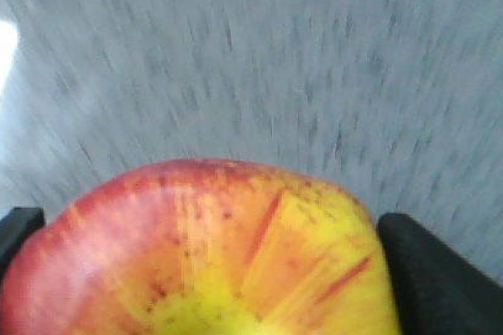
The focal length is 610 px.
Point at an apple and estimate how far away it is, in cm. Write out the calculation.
Pixel: (199, 288)
Edges: (1, 289), (391, 289)
Size in pixels = 391 − 1 = 390 px
Physical size ≈ 5.7 cm
Distance = focal length × physical size / size in pixels = 610 × 5.7 / 390 = 8.9 cm
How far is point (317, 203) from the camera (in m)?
0.094
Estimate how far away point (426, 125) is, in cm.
22.3
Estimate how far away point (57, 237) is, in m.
0.090
